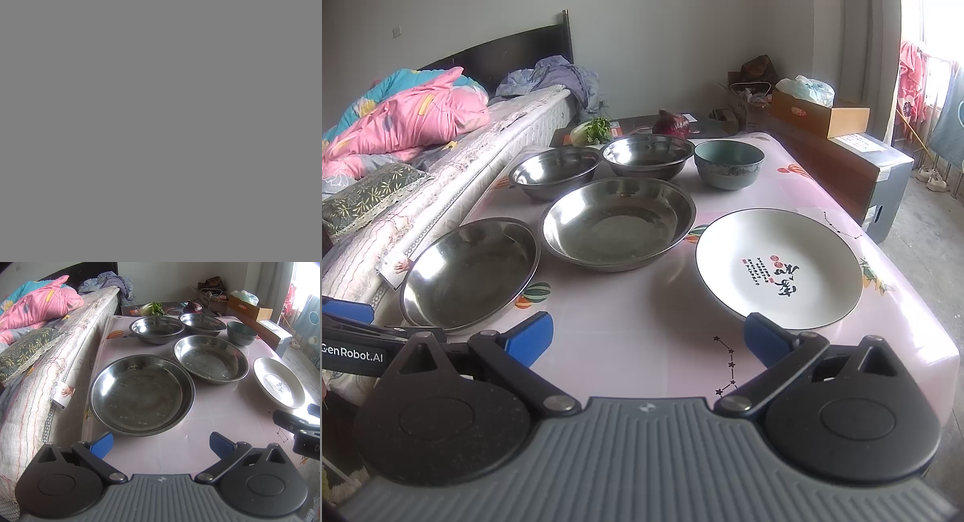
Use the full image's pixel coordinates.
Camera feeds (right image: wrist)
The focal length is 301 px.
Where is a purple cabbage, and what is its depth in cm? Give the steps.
Location: (671, 123)
Opposite edges: (655, 120), (689, 127)
Apparent span = sqrt((689 - 655)^2 + (127 - 120)^2) = 35 px
Physical span ≈ 8.9 cm
Distance = focal length * physical span / apparent span = 301 * 8.9 / 35 = 76.5 cm
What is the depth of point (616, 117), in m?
1.942
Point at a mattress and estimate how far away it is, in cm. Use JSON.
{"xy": [442, 177], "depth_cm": 52.4}
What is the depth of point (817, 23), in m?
1.015
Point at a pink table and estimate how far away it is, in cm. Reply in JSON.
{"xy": [643, 313], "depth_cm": 29.3}
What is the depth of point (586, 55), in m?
1.687
